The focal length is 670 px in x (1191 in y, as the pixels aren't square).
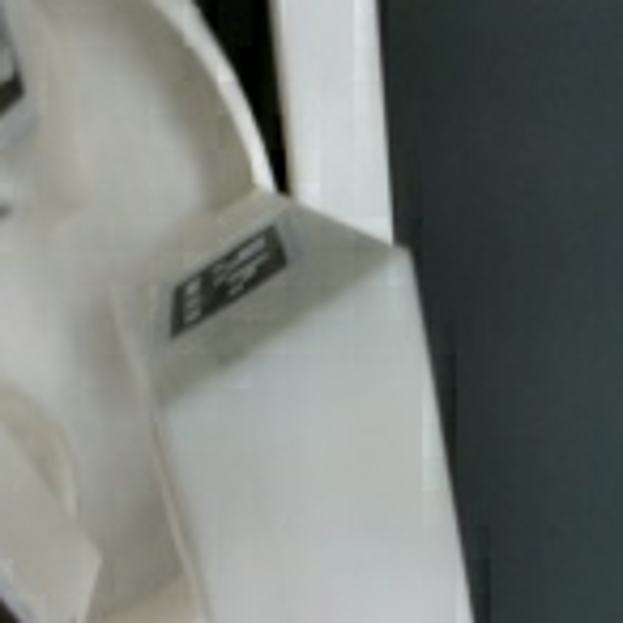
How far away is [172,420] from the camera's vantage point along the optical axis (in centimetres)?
8.7

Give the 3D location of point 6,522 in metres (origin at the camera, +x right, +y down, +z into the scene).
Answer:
(-0.062, 0.024, 0.138)

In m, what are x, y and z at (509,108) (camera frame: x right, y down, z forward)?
(0.054, -0.031, 0.184)

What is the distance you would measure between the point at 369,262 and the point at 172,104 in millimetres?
89

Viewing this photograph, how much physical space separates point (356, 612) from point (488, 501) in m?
0.117

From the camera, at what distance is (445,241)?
187 millimetres

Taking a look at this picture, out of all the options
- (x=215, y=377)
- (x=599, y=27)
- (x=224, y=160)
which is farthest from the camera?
(x=599, y=27)

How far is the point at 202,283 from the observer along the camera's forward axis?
123mm

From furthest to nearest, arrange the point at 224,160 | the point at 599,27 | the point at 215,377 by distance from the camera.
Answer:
the point at 599,27
the point at 224,160
the point at 215,377

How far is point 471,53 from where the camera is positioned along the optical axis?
0.180 m

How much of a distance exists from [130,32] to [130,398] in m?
0.052

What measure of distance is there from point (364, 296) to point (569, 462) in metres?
0.138

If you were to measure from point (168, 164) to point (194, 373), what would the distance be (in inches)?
3.26

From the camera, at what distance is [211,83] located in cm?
15.9

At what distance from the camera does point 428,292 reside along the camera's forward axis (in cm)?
18.8

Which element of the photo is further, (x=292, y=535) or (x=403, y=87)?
(x=403, y=87)

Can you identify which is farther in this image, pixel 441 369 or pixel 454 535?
pixel 441 369

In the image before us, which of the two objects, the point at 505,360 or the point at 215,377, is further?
the point at 505,360

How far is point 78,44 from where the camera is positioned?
162mm

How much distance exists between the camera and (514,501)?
203 mm

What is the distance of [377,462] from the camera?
0.301 feet

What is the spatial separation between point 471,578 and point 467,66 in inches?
3.41

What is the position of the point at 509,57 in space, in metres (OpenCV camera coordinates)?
(0.053, -0.038, 0.182)
